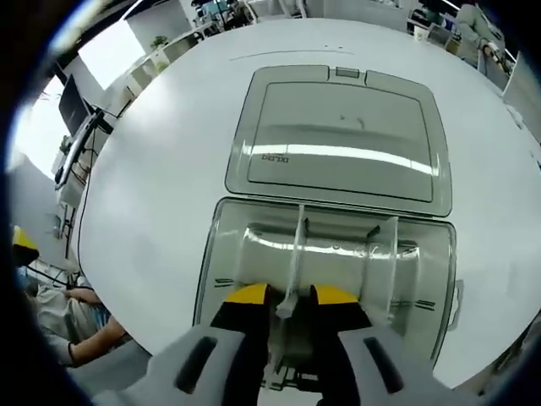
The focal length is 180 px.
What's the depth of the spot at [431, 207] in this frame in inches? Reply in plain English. That's 3.5 inches.
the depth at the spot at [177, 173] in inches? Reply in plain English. The depth is 7.6 inches.
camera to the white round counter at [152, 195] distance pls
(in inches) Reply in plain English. It's 7.5 inches away.
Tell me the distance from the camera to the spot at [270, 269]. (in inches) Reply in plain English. I'd estimate 5.3 inches.
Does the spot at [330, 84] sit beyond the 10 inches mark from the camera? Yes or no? no
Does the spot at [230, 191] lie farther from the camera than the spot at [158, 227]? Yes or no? no
